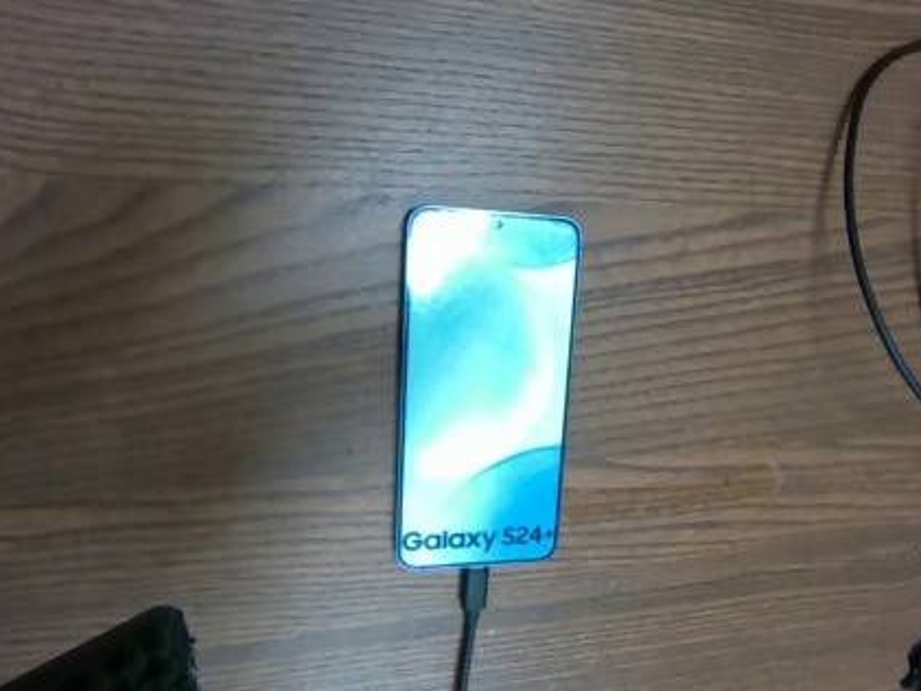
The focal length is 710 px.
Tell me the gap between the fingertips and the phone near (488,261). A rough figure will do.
22 centimeters.
